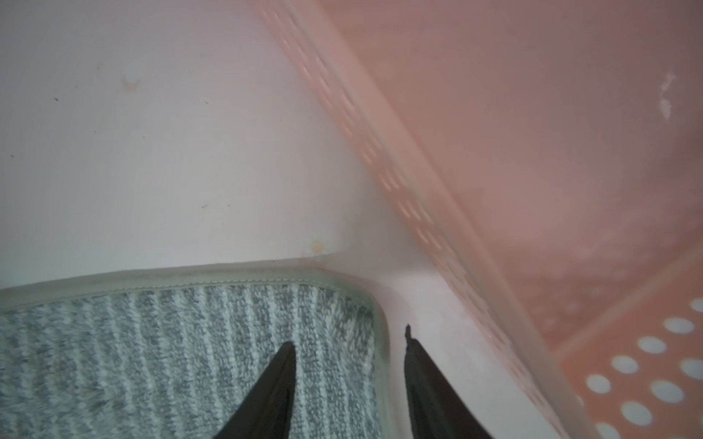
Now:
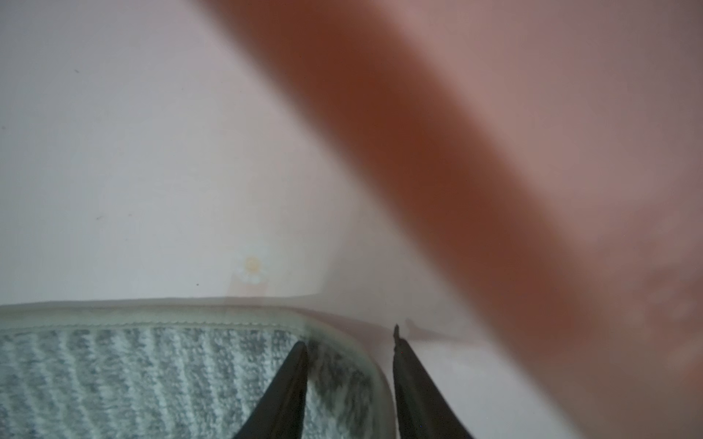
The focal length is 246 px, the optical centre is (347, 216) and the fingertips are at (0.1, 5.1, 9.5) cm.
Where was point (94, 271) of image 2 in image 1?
[197, 246]
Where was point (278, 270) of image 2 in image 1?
[335, 250]
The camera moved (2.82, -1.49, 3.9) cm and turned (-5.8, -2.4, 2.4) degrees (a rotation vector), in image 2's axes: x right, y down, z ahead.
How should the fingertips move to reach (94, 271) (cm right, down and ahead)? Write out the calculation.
In image 1: (197, 246)
Lens distortion: small
Without the rotation = (197, 246) rotated by (5.8, 2.4, -2.4) degrees = (213, 226)
Disparity in x = 213 − 94 = 119 px
Pixels from centre = 213 − 347 = -134 px
Depth = (focal length × move right − pixels from centre × move ahead) ÷ disparity = (246 × 2.82 − (-134) × 3.9) ÷ 119 = (693.72 − (-522.6)) ÷ 119 = 1216.32 ÷ 119 = 10.2 cm
Right of the camera = (x − centre x) × depth ÷ focal length = (94 − 347) × 10.2 ÷ 246 = -10.5 cm
Down from the camera = (y − centre y) × depth ÷ focal length = (271 − 216) × 10.2 ÷ 246 = 2.3 cm
Offset = (right, down, depth) − fingertips = (-10.5, 2.3, 10.2) − (0.1, 5.1, 9.5) = (-10.6, -2.8, 0.7) cm
If I closed now, would that point be between the fingertips? no
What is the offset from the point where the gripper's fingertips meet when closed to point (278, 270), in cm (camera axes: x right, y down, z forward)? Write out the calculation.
In image 1: (335, 250)
Lens distortion: small
Without the rotation = (335, 250) rotated by (5.8, 2.4, -2.4) degrees = (346, 225)
Disparity in x = 346 − 278 = 68 px
Pixels from centre = 346 − 347 = -1 px
Depth = (focal length × move right − pixels from centre × move ahead) ÷ disparity = (246 × 2.82 − (-1) × 3.9) ÷ 68 = (693.72 − (-3.9)) ÷ 68 = 697.62 ÷ 68 = 10.3 cm
Right of the camera ≈ -2.9 cm
Down from the camera ≈ 2.1 cm
Offset = (right, down, depth) − fingertips = (-2.9, 2.1, 10.3) − (0.1, 5.1, 9.5) = (-3.0, -3.0, 0.8) cm
If I closed now, would that point be between the fingertips? no
